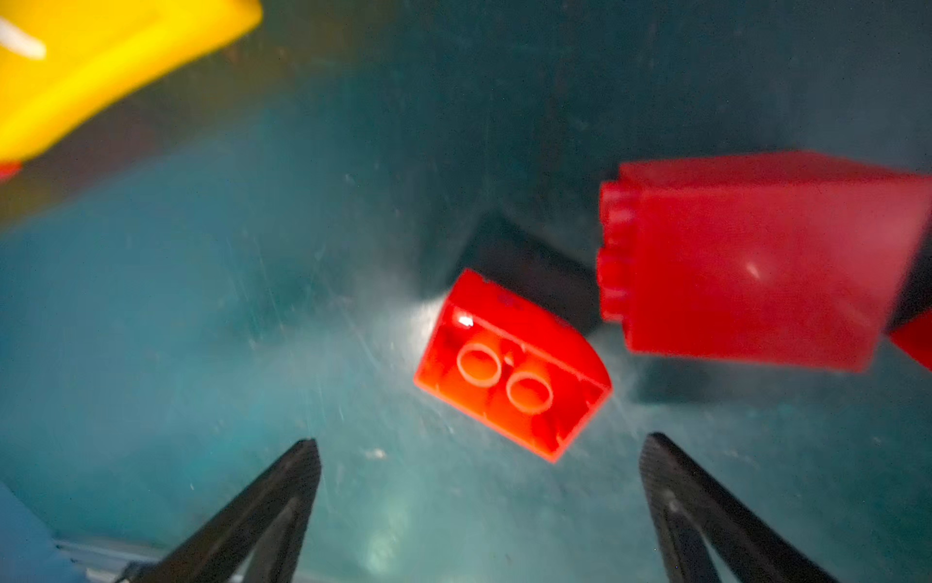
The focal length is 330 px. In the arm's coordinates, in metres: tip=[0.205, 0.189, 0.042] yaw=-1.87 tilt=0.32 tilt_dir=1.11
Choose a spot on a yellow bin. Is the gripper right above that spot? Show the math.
Yellow bin: at (82, 51)
Spot straight below the gripper: (489, 380)
Gap right in the picture: about -0.095 m
Gap up in the picture: about 0.097 m
Picture right, in the arm's axes = (cos(yaw), sin(yaw)) = (cos(-1.87), sin(-1.87)) = (-0.295, -0.956)
Picture up, in the arm's axes = (-sin(yaw), cos(yaw)) = (0.956, -0.295)
Move = gap right * picture right + gap up * picture up = -0.095 * (-0.295, -0.956) + 0.097 * (0.956, -0.295) = (0.121, 0.062) m
Target = tip + move = (0.205, 0.189) + (0.121, 0.062) = (0.326, 0.251) m
Length of the move = sqrt(0.121^2 + 0.062^2) = 0.136 m
Lined up (within 0.02 m)? 0.136 >= 0.02, so no
